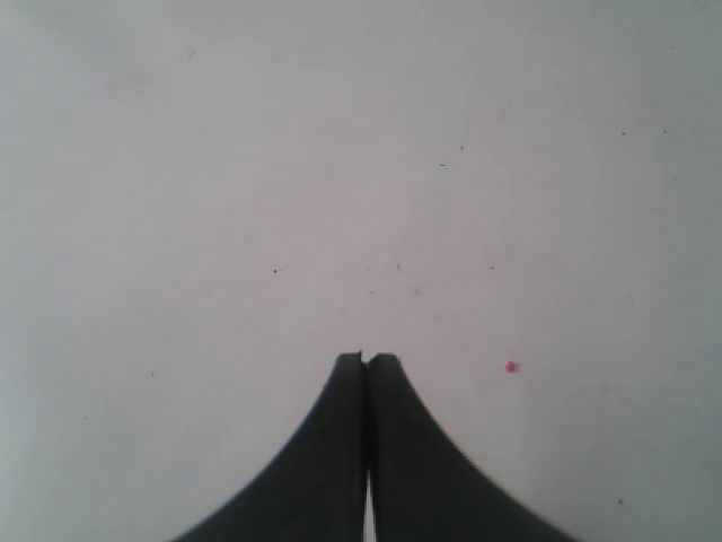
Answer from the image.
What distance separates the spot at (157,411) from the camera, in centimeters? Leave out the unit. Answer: 25.1
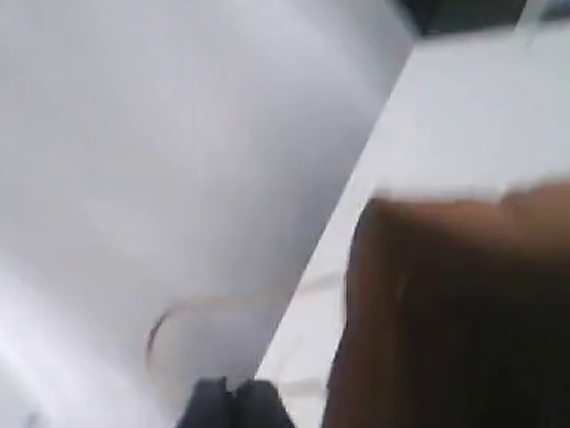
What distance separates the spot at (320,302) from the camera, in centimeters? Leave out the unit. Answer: 79.7
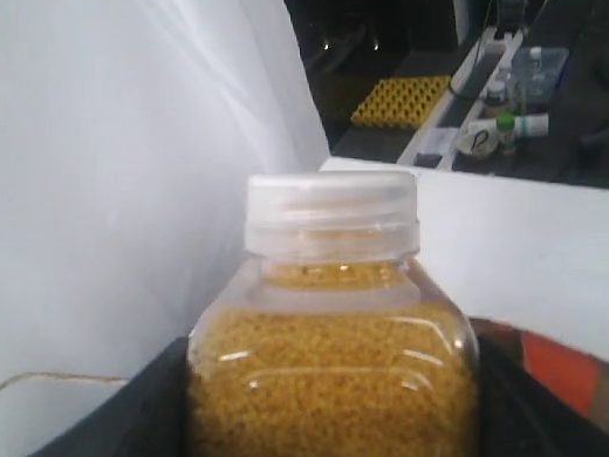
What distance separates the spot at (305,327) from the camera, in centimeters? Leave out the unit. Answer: 9.7
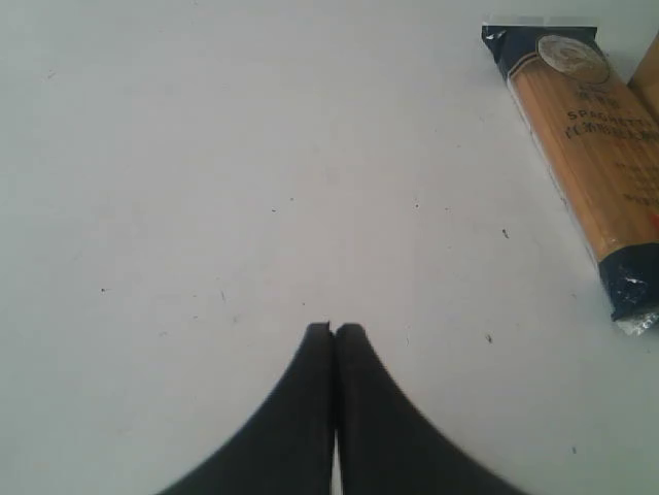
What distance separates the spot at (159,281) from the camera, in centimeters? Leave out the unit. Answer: 27.7
